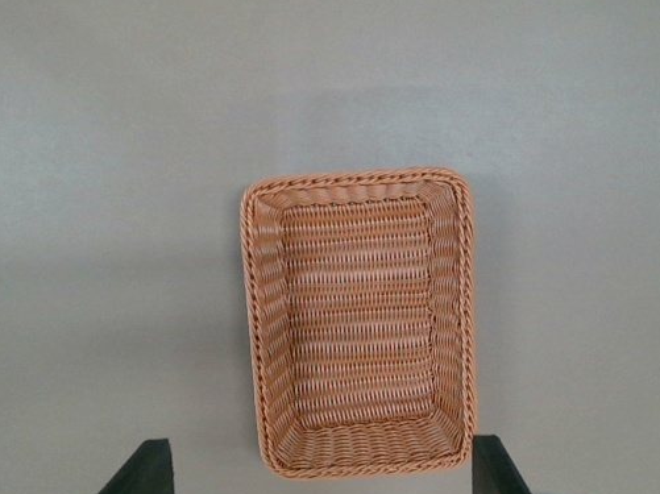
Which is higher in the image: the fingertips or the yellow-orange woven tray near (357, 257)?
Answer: In the image, the yellow-orange woven tray near (357, 257) appears higher than the fingertips.
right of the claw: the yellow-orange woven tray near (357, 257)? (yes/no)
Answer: Yes
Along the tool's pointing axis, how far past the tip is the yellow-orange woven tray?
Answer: About 44.0cm, forward only.
